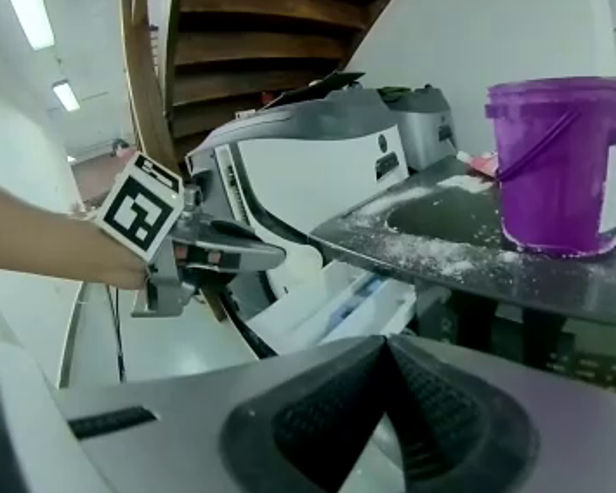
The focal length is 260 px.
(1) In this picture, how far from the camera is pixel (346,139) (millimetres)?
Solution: Pixel (346,139) has a depth from the camera of 589 millimetres.
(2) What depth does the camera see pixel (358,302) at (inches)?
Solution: Pixel (358,302) has a depth from the camera of 12.8 inches.
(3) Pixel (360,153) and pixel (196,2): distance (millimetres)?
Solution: Between pixel (360,153) and pixel (196,2), the distance is 1043 millimetres.
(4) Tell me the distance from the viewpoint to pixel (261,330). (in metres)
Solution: Pixel (261,330) is at a depth of 0.325 metres.
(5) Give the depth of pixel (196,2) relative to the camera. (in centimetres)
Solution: The distance from the camera to pixel (196,2) is 85.7 centimetres.
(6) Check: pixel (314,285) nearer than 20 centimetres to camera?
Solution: No.
